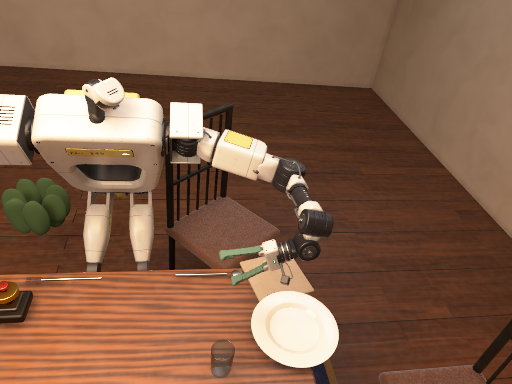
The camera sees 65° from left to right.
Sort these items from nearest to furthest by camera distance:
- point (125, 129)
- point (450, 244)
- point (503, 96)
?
point (125, 129)
point (450, 244)
point (503, 96)

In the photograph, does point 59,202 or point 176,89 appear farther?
point 176,89

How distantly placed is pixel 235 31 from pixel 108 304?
13.651 ft

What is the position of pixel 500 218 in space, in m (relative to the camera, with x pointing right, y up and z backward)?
(2.005, -0.217, -3.295)

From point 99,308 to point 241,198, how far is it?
190.8cm

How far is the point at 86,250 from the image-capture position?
1729 millimetres

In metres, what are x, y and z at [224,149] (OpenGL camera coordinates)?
(-0.108, 0.146, -1.380)

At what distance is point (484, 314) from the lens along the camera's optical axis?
2.52 metres

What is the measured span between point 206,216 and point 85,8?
349.0 centimetres

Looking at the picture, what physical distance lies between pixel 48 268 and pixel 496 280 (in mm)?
2932

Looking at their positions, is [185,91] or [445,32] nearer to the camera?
[445,32]

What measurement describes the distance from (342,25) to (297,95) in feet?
3.33

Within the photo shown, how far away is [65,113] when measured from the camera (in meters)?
1.28

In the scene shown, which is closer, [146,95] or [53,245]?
[53,245]

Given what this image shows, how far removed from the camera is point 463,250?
299.4 centimetres

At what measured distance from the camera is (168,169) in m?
1.90

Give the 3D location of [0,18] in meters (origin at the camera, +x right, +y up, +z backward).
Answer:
(-2.783, 1.890, -4.376)

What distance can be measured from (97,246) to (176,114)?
2.436 ft

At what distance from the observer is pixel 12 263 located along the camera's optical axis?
2400mm

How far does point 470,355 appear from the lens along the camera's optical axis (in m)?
2.27

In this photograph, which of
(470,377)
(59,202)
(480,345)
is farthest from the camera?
(480,345)

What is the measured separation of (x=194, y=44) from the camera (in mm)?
4839

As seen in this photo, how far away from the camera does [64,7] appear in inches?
173.30
